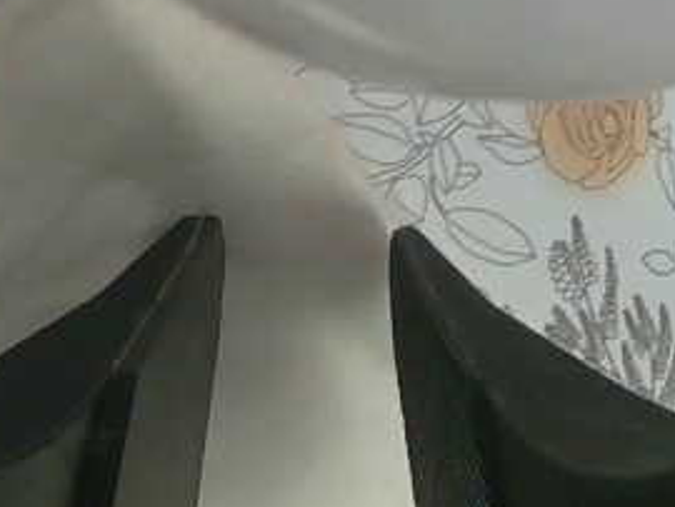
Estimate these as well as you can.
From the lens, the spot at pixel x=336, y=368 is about 16.6 cm away.
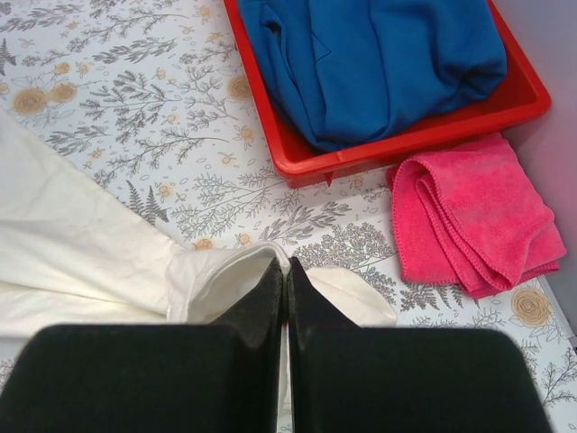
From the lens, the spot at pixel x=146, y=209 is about 39.0 cm away.
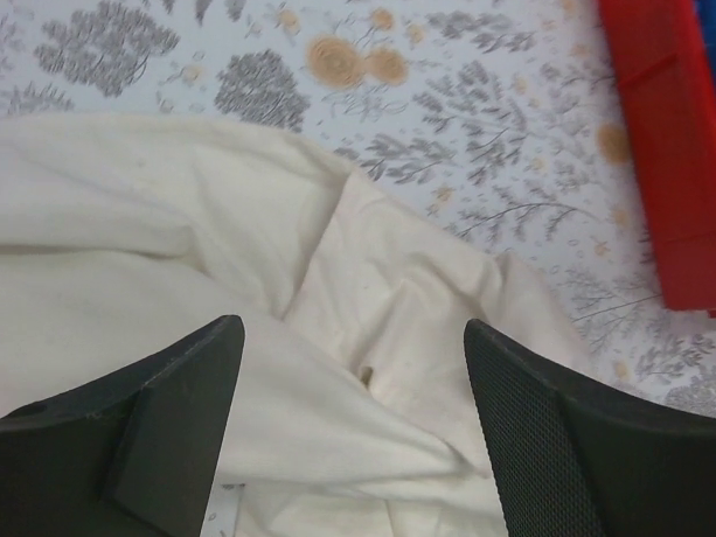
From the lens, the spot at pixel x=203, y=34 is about 28.3 cm away.
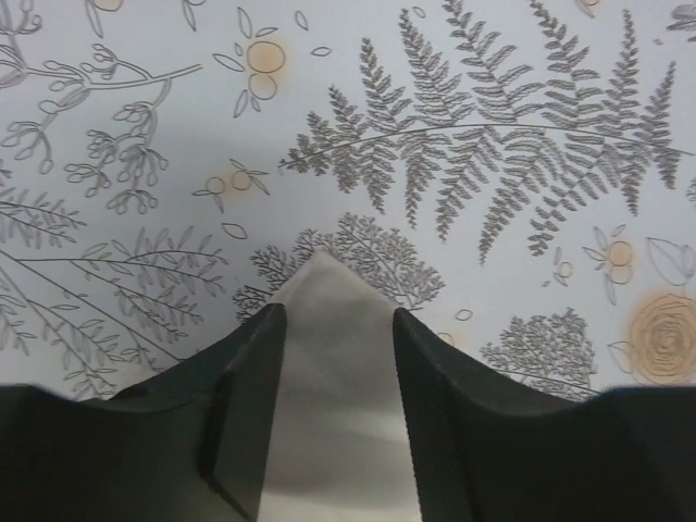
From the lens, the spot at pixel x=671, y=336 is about 17.6 cm away.
